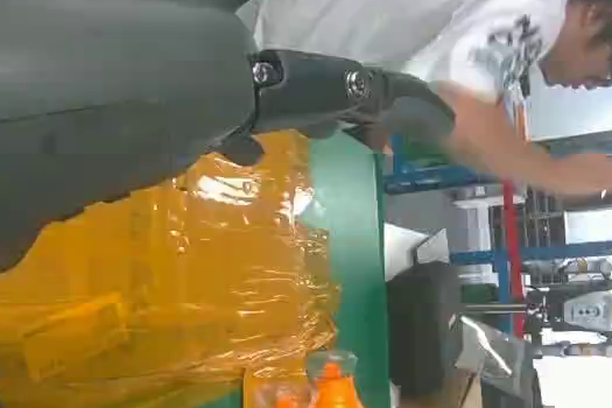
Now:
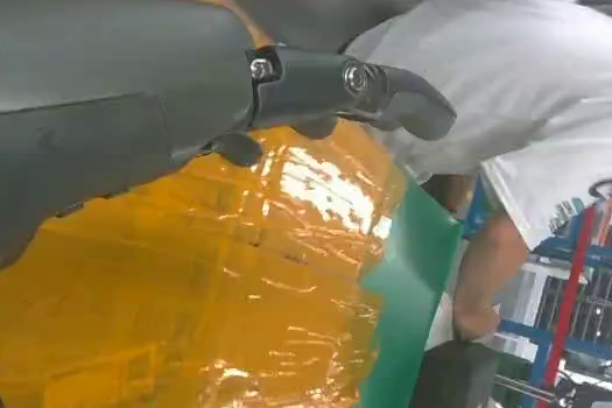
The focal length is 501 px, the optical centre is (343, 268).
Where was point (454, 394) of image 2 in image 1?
[425, 310]
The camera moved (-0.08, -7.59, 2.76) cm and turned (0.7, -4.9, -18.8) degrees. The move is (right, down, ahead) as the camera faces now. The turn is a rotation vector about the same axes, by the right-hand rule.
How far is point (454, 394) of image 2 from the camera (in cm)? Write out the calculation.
Match in image 1: (425, 310)
Lens distortion: small
Corrected for the turn = (425, 310) rotated by (-0.7, 4.9, 18.8) degrees = (450, 348)
Shift in y = 348 − 394 = -46 px
Pixels from centre = 348 − 268 = 80 px
Depth = (focal length × move down − pixels from centre × move ahead) ÷ shift = (501 × (-7.59) − 80 × 2.76) ÷ (-46) = (-3802.59 − 220.8) ÷ (-46) = -4023.39 ÷ (-46) = 87.5 cm
